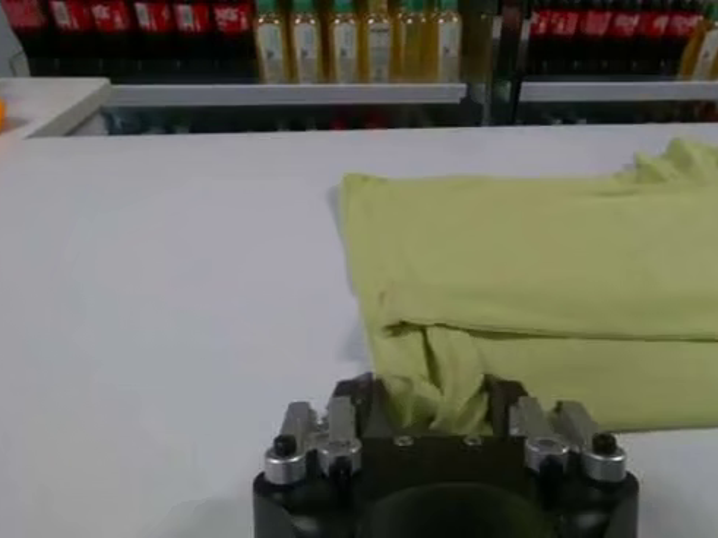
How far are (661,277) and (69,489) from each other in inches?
13.47

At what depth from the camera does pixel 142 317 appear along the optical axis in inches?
11.25

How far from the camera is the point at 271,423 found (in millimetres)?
222

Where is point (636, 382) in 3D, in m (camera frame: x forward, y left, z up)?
(0.229, -0.140, -0.057)

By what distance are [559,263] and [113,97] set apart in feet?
3.056

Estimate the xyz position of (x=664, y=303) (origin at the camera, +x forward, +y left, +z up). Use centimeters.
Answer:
(27.7, -18.6, -2.1)

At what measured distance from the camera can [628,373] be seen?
234mm

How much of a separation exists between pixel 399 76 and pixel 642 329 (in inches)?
34.54

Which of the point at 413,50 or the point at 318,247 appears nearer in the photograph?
the point at 318,247

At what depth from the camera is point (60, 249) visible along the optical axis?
348 millimetres

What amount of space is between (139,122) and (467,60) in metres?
0.743

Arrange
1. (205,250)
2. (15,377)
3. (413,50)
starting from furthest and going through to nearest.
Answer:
(413,50) → (205,250) → (15,377)

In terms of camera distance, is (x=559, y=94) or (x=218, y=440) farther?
(x=559, y=94)

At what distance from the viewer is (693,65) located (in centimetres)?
105.4

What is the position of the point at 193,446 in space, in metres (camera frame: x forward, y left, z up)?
(0.213, 0.071, -0.077)

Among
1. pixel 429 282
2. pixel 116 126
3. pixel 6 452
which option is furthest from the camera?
pixel 116 126

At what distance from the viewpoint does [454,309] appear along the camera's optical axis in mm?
274

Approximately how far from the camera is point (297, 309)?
29.1 cm

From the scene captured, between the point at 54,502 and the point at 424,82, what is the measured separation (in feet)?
3.254

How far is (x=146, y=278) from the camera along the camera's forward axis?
0.317 metres

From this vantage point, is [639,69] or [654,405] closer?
[654,405]

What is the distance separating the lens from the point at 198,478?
20.0 centimetres

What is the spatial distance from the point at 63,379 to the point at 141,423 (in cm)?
5.4
